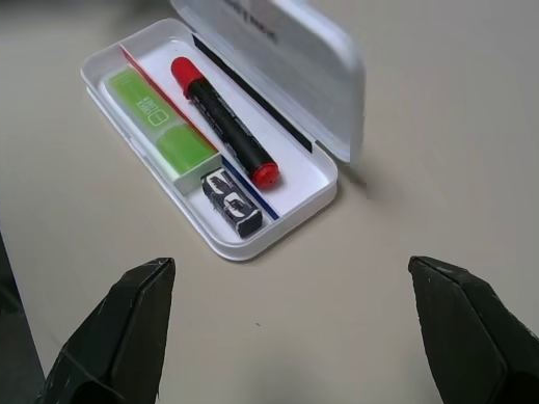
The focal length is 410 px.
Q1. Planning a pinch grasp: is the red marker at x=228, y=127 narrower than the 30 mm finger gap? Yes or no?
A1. Yes

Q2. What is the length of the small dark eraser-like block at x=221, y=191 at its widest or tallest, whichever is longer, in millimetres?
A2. Roughly 44 mm

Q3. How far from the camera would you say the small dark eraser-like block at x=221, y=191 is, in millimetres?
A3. Roughly 233 mm

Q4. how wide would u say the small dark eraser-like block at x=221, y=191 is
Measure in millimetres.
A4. Roughly 17 mm

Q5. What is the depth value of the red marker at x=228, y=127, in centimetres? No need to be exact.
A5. Roughly 25 cm

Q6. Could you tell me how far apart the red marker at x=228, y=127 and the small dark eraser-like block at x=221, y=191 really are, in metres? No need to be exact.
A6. Roughly 0.05 m

